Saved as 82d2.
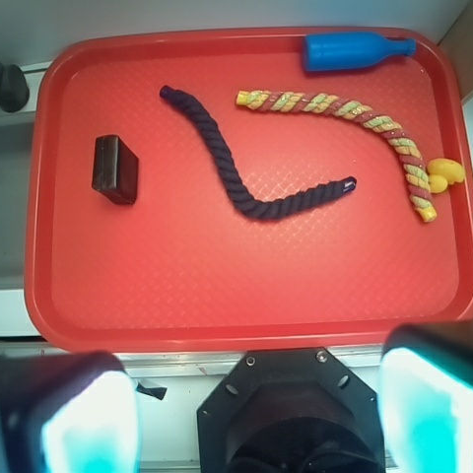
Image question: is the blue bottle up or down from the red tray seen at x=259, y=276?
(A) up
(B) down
A
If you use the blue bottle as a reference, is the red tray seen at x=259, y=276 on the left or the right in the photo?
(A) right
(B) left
B
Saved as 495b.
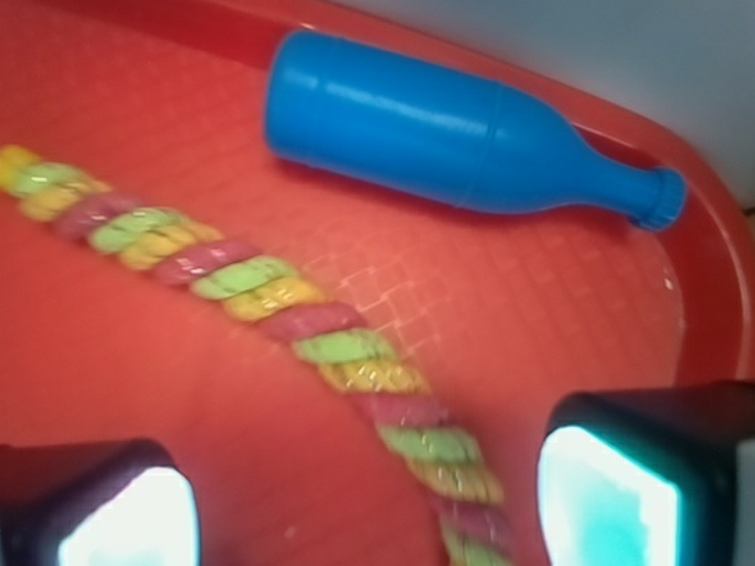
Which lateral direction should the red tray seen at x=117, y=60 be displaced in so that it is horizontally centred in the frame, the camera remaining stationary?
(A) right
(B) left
A
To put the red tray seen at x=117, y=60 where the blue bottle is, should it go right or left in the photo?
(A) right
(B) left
A
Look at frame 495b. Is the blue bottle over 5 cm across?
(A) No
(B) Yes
A
